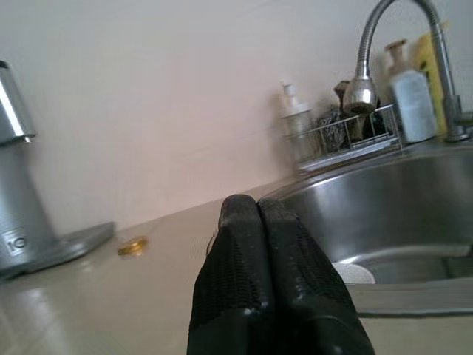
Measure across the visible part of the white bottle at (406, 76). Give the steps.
Physical size ≈ 18.6 cm
Edges: (397, 42), (423, 140)
Size in the image = √((423 - 397)² + (140 - 42)²) = 101 px
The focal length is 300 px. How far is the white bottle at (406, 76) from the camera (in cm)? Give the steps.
Depth = focal length · physical size / size in the image = 300 · 18.6 / 101 = 55.2 cm
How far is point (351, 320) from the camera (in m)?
0.060
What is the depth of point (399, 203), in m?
0.506
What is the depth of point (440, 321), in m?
0.161
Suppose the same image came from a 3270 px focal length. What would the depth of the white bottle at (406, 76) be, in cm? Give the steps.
Depth = focal length · physical size / size in the image = 3270 · 18.6 / 101 = 602.2 cm
